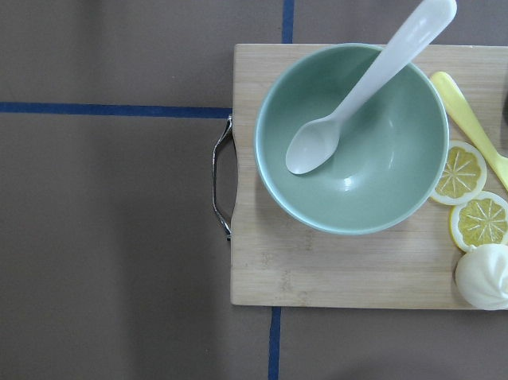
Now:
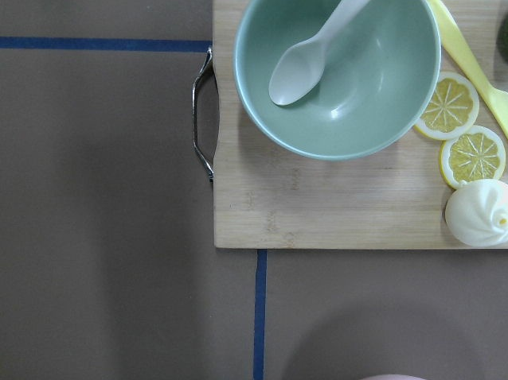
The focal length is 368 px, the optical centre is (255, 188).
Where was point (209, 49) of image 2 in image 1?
[229, 117]
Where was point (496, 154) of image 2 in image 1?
[504, 219]
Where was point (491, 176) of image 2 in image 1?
[500, 240]
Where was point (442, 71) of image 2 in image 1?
[450, 139]
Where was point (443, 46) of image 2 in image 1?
[450, 117]
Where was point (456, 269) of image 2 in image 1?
[467, 329]
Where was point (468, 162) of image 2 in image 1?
[477, 226]
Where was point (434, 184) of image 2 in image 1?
[444, 247]
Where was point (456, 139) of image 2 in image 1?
[465, 204]
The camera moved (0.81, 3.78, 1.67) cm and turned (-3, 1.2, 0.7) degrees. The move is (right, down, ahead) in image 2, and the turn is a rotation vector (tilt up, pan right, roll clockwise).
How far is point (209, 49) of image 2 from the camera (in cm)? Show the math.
Match in image 1: (229, 117)
Lens distortion: small
With the camera's turn undone = (229, 117) rotated by (3, -1.2, -0.7) degrees = (220, 97)
Parallax in y = 97 - 49 = 48 px
Pixels from centre = 97 - 188 = -91 px
Depth = (focal length × move down - pixels from centre × move ahead) / parallax = (368 × 3.78 - (-91) × 1.67) / 48 = (1391.04 - (-151.97)) / 48 = 1543.01 / 48 = 32.1 cm
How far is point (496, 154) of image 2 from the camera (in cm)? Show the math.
Match in image 1: (504, 219)
Lens distortion: small
With the camera's turn undone = (504, 219) rotated by (3, -1.2, -0.7) degrees = (492, 196)
Parallax in y = 196 - 154 = 42 px
Pixels from centre = 196 - 188 = 8 px
Depth = (focal length × move down - pixels from centre × move ahead) / parallax = (368 × 3.78 - 8 × 1.67) / 42 = (1391.04 - 13.36) / 42 = 1377.68 / 42 = 32.8 cm
